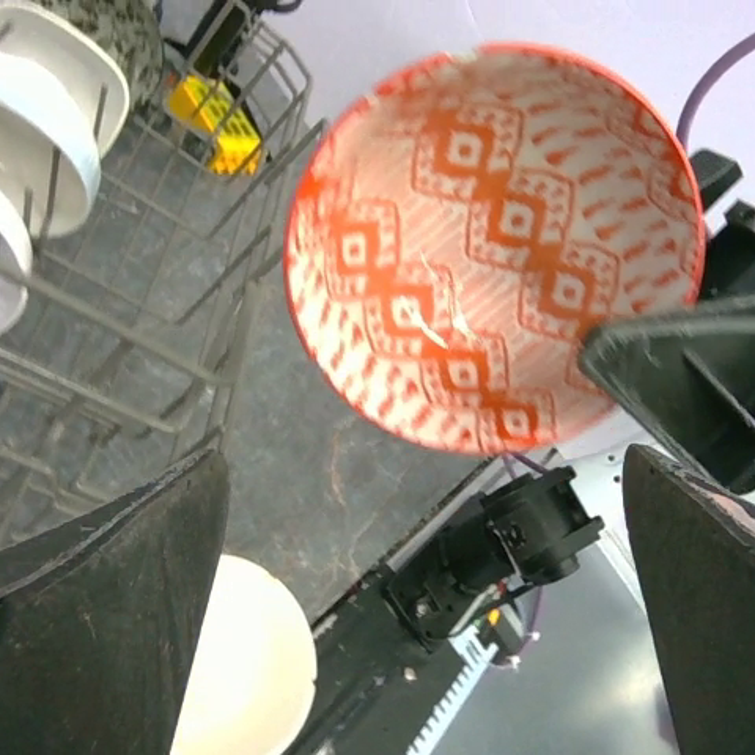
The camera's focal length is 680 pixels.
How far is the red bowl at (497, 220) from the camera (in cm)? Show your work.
True size ≈ 11.8 cm
Opposite edges: (361, 415), (616, 77)
Size in pixels = √((616 − 361)² + (415 − 77)²) = 423 px
Distance = focal length × true size / size in pixels = 680 × 11.8 / 423 = 19.0 cm
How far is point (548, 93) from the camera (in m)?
0.181
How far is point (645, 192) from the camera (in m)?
0.192
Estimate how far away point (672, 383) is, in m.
0.203
